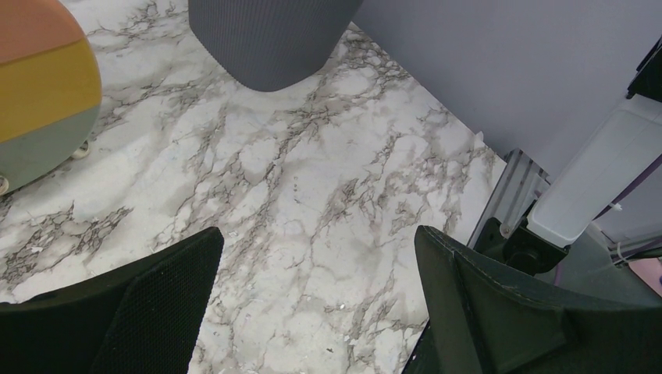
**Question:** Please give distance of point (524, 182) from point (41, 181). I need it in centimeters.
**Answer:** About 78.0 centimeters, straight-line.

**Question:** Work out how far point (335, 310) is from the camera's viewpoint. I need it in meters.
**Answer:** Depth: 0.428 meters.

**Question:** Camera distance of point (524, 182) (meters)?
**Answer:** 0.689 meters.

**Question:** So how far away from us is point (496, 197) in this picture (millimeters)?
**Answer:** Estimated at 636 millimeters.

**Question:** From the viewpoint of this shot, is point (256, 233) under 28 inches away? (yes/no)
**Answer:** Yes

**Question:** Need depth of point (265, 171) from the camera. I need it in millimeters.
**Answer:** Estimated at 475 millimeters.

